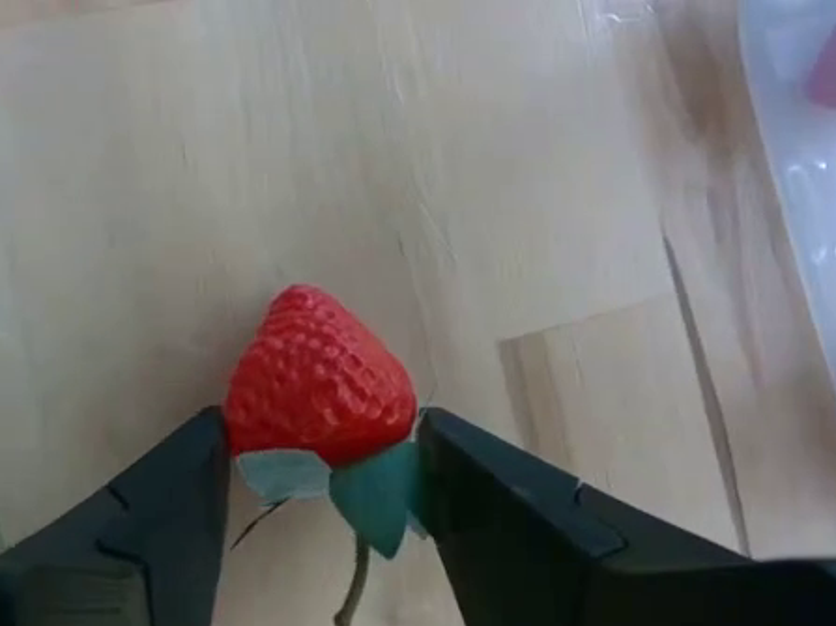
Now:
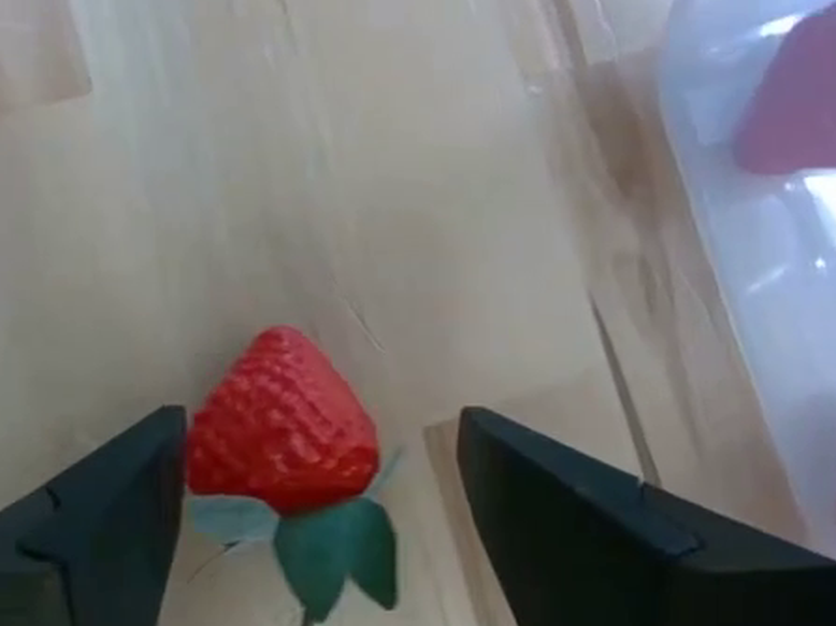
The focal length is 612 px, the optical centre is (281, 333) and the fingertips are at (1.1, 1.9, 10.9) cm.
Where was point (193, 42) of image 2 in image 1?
out of view
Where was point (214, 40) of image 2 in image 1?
out of view
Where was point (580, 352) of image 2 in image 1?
[648, 278]
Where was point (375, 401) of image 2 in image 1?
[453, 314]
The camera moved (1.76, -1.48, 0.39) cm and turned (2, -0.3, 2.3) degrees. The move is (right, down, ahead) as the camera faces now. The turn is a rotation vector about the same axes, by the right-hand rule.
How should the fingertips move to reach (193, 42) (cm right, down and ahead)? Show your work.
Match in image 1: out of view, so can't triangulate
Depth by eye ≈ 12.6 cm
Right of the camera = (x - centre x) × depth / focal length = (193 - 281) × 12.6 / 612 = -1.8 cm
Down from the camera = (y - centre y) × depth / focal length = (42 - 333) × 12.6 / 612 = -6.0 cm
Offset = (right, down, depth) - fingertips = (-1.8, -6.0, 12.6) - (1.1, 1.9, 10.9) = (-2.9, -7.9, 1.7) cm
Would the fingertips close on that exact spot? no
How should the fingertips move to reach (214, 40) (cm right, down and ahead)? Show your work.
Match in image 1: out of view, so can't triangulate
Depth by eye ≈ 12.6 cm
Right of the camera = (x - centre x) × depth / focal length = (214 - 281) × 12.6 / 612 = -1.4 cm
Down from the camera = (y - centre y) × depth / focal length = (40 - 333) × 12.6 / 612 = -6.0 cm
Offset = (right, down, depth) - fingertips = (-1.4, -6.0, 12.6) - (1.1, 1.9, 10.9) = (-2.5, -7.9, 1.7) cm
Would the fingertips close on that exact spot? no
